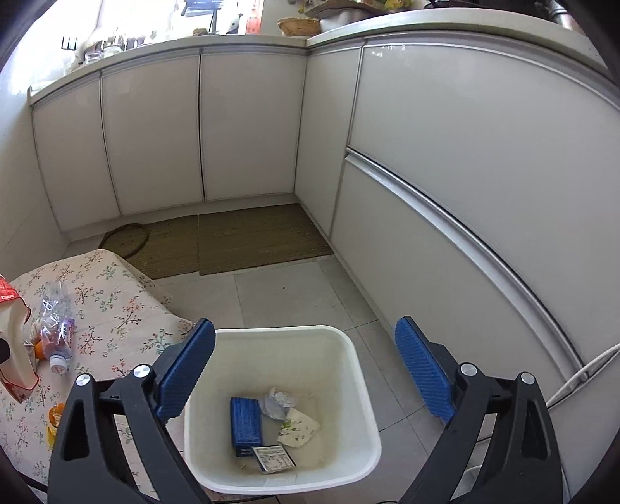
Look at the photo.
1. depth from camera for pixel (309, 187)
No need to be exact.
36 inches
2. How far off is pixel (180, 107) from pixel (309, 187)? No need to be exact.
23 inches
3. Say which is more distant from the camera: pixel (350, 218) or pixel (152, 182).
Pixel (152, 182)
